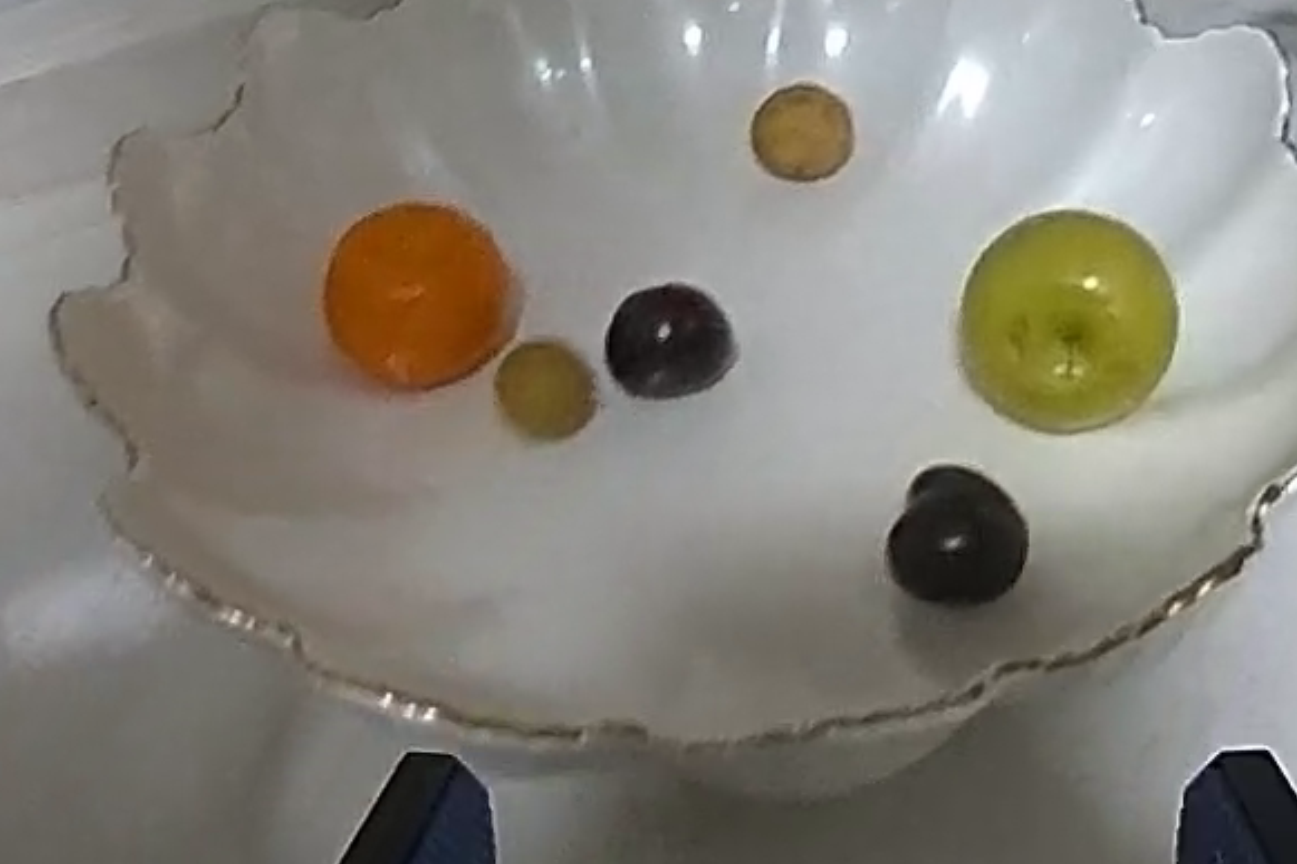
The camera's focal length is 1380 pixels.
If the camera pans left, does the green apple leave the frame later or earlier than whatever is at the centre right now?

earlier

Does a leftward nudge carry the green apple away from the centre or toward the centre of the image?

toward the centre

